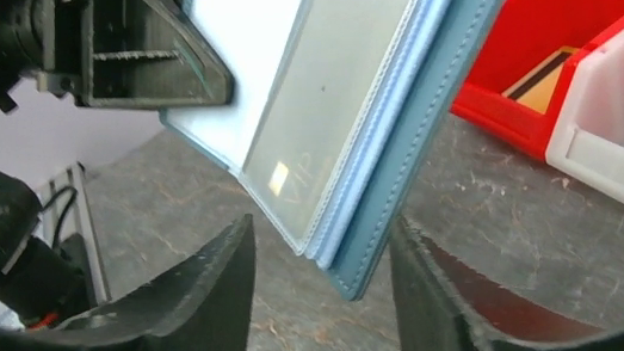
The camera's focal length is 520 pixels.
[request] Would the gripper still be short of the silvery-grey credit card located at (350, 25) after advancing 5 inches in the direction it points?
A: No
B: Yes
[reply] A
